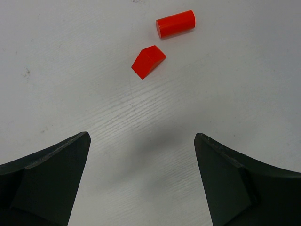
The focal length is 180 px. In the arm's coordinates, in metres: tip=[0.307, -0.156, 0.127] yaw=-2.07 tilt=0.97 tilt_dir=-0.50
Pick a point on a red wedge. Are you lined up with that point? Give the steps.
Red wedge: pixel (148, 61)
Going straight down, the gripper lands at: (144, 134)
Offset right in the picture ≈ 0.005 m
Offset up in the picture ≈ 0.096 m
Picture right, in the arm's axes = (cos(yaw), sin(yaw)) = (cos(-2.07), sin(-2.07)) = (-0.479, -0.878)
Picture up, in the arm's axes = (-sin(yaw), cos(yaw)) = (0.878, -0.479)
Move = offset right · picture right + offset up · picture up = 0.005 · (-0.479, -0.878) + 0.096 · (0.878, -0.479) = (0.082, -0.050) m
New position = tip + move = (0.307, -0.156) + (0.082, -0.050) = (0.389, -0.206) m
Distance to move = √(0.082² + (-0.050)²) = 0.096 m
Lined up (within 0.02 m)? 0.096 ≥ 0.02, so no
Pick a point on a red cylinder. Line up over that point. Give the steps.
Red cylinder: pixel (175, 23)
Going straight down, the gripper lands at: (144, 134)
Offset right in the picture ≈ 0.040 m
Offset up in the picture ≈ 0.148 m
Picture right, in the arm's axes = (cos(yaw), sin(yaw)) = (cos(-2.07), sin(-2.07)) = (-0.479, -0.878)
Picture up, in the arm's axes = (-sin(yaw), cos(yaw)) = (0.878, -0.479)
Move = offset right · picture right + offset up · picture up = 0.040 · (-0.479, -0.878) + 0.148 · (0.878, -0.479) = (0.111, -0.106) m
New position = tip + move = (0.307, -0.156) + (0.111, -0.106) = (0.418, -0.262) m
Distance to move = √(0.111² + (-0.106)²) = 0.153 m
Already lined up (within 0.02 m)? 0.153 ≥ 0.02, so no
